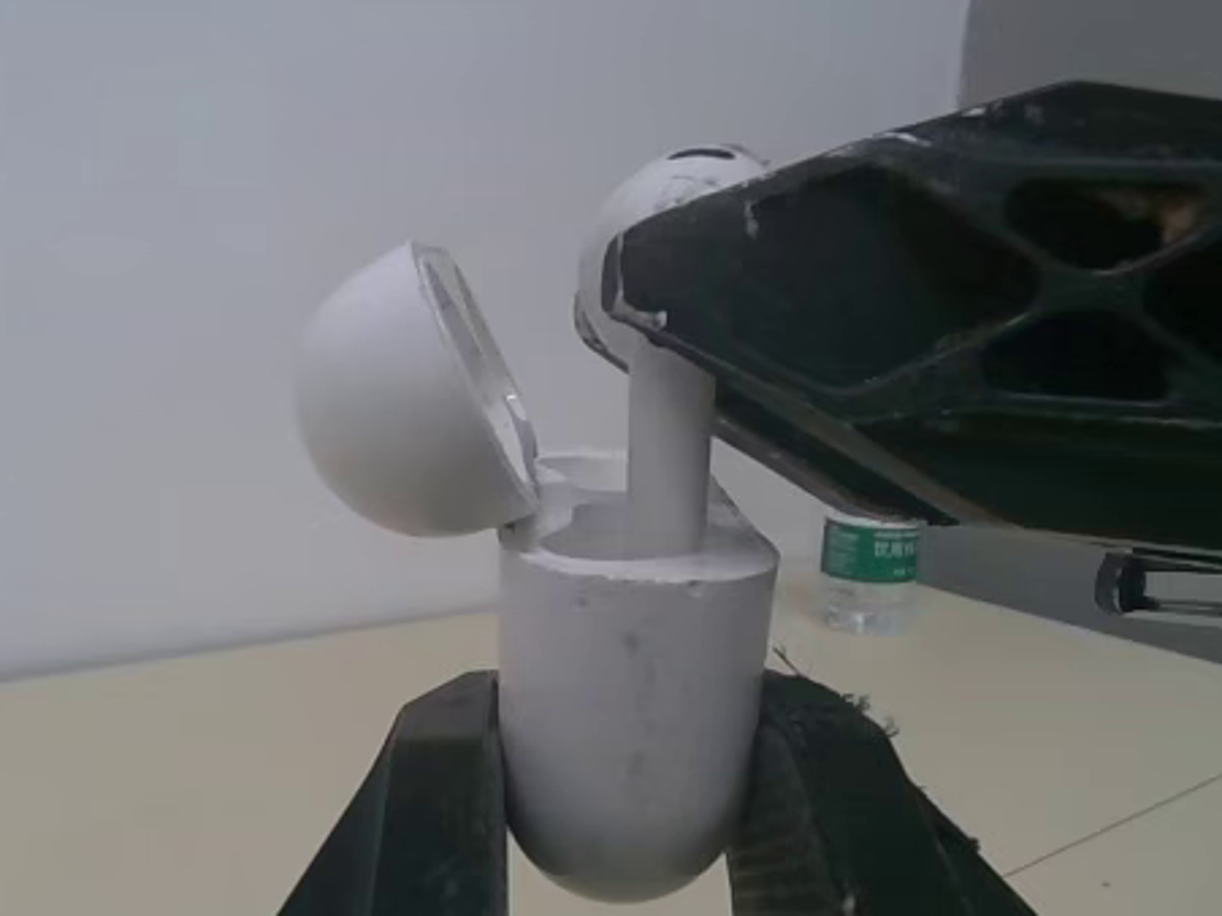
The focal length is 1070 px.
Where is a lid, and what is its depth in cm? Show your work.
Position in the image: (413, 426)
Edges: (347, 280), (465, 533)
Span in the image = sqrt((465 - 347)^2 + (533 - 280)^2) = 279 px
Real span: about 2.0 cm
Depth = focal length * real span / span in the image = 1070 * 2.0 / 279 = 7.7 cm
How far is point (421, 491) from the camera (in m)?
0.077
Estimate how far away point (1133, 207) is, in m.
0.062
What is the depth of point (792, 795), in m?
0.073
